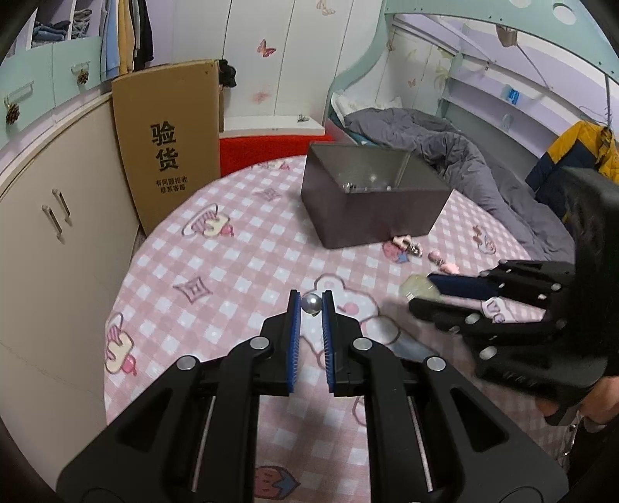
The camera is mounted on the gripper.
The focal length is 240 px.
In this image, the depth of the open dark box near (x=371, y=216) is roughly 21 cm.
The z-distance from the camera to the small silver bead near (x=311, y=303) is 12 cm.
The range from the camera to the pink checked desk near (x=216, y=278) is 18 cm.
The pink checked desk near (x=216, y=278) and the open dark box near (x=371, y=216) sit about 14 cm from each other.
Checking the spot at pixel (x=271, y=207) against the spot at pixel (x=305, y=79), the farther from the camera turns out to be the spot at pixel (x=305, y=79).
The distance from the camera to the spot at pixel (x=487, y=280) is 14 cm.
